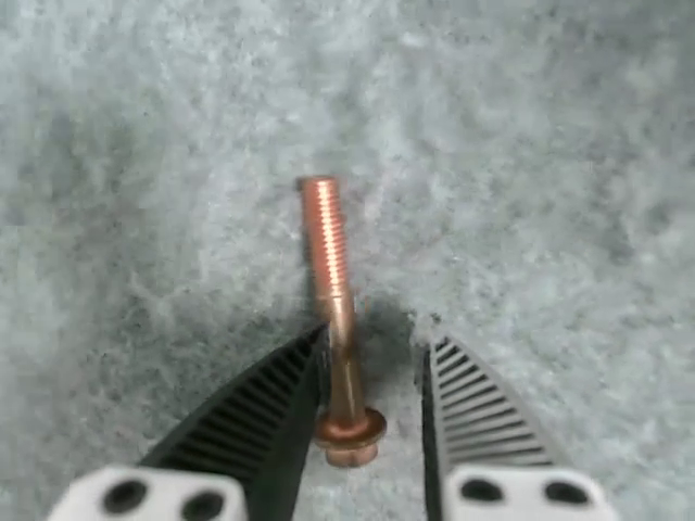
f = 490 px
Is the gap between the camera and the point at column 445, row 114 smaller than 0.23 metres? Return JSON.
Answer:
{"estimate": true}
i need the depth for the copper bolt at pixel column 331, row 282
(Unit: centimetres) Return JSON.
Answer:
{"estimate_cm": 12.8}
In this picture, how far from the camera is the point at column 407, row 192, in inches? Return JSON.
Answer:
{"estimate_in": 4.8}
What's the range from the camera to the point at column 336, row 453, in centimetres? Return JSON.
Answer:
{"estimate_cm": 12.7}
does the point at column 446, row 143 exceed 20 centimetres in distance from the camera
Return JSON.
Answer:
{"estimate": false}
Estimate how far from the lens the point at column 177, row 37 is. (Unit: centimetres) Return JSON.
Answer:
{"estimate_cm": 12.4}
